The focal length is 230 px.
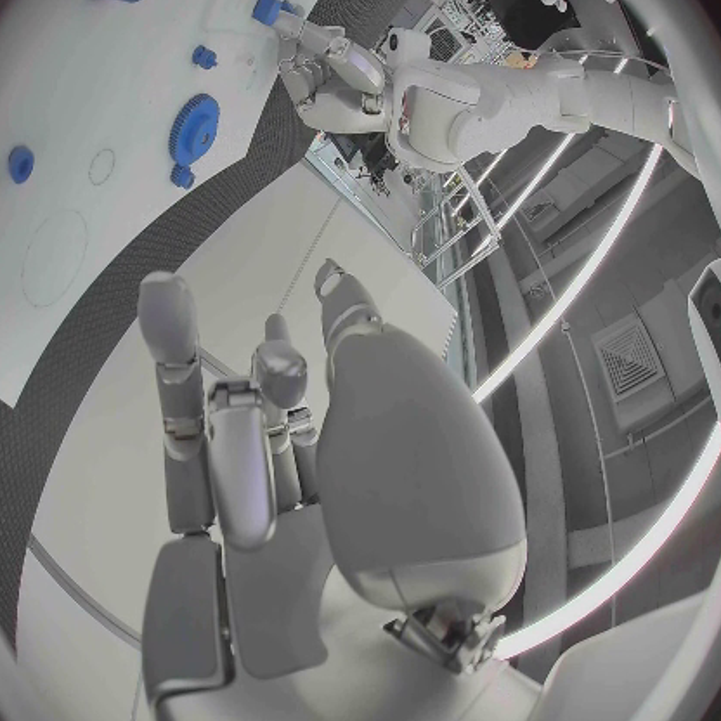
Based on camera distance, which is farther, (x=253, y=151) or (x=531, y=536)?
(x=531, y=536)

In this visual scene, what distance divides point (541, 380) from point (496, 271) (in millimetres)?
1238

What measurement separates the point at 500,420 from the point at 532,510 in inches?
29.54

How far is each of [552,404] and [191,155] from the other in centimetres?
238.5

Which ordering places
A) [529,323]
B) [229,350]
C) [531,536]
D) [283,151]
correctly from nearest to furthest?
[283,151] → [229,350] → [531,536] → [529,323]

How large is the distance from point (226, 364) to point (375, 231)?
0.892m

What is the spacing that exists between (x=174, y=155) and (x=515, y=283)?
2860mm

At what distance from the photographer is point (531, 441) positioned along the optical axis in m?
1.701

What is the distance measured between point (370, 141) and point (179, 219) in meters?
1.697

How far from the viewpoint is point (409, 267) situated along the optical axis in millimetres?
1246

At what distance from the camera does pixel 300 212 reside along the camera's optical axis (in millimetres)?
986

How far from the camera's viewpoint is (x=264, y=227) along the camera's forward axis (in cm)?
91.3

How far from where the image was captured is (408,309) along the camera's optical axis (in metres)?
1.248

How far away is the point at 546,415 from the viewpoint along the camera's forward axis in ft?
5.344

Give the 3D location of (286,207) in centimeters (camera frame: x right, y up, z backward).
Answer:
(-33.2, 56.9, -95.4)

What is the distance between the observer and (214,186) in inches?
10.77

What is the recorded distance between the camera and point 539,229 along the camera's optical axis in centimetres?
219.4

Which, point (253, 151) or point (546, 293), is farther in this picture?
point (546, 293)

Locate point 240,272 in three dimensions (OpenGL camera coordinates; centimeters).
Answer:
(-50.4, 29.8, -87.5)

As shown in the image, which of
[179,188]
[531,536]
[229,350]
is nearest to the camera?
[179,188]

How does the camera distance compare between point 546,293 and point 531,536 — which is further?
point 546,293

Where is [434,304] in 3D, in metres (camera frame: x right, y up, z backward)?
(0.437, 0.264, -1.334)

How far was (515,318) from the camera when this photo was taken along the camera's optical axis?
2.142 meters
